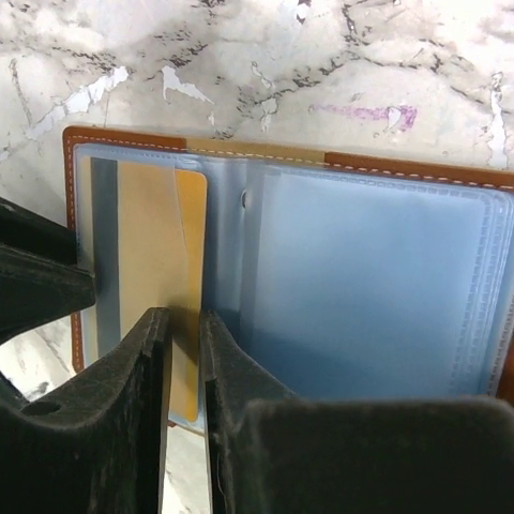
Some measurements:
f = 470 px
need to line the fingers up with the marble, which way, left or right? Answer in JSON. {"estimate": "right"}
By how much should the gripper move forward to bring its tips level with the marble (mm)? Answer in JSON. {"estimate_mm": 10}
